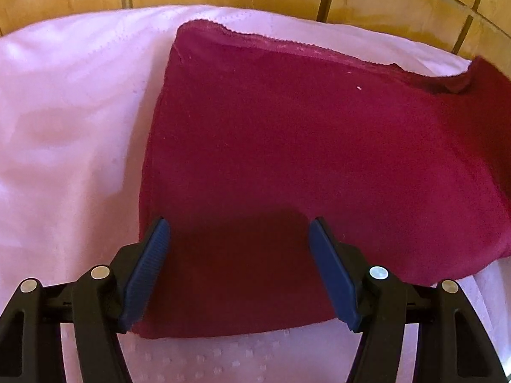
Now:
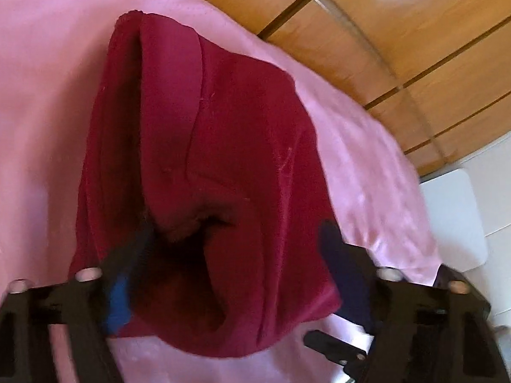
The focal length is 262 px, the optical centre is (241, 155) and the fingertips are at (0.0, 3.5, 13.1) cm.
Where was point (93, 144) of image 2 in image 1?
[150, 147]
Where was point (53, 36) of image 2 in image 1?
[110, 78]
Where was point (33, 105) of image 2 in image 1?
[98, 131]
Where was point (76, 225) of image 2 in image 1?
[138, 220]
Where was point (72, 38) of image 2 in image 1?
[128, 73]
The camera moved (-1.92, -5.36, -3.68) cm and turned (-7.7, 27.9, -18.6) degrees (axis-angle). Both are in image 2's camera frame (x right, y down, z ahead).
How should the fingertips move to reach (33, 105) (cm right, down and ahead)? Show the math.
Same point in image 1: (98, 131)
Lens distortion: too large to triangulate
Depth ~ 15.0 cm
Right of the camera ~ -15.9 cm
Down from the camera ~ -3.8 cm
From the fingertips = (right, down, depth) - fingertips = (-15.9, -3.8, 15.0) - (0.0, 3.5, 13.1) = (-15.9, -7.3, 1.9) cm
Between the fingers? no
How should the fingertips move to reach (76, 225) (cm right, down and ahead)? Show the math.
Same point in image 1: (138, 220)
Lens distortion: too large to triangulate
Depth ~ 13.2 cm
Right of the camera ~ -10.1 cm
Down from the camera ~ 4.3 cm
From the fingertips = (right, down, depth) - fingertips = (-10.1, 4.3, 13.2) - (0.0, 3.5, 13.1) = (-10.1, 0.8, 0.1) cm
Between the fingers? no
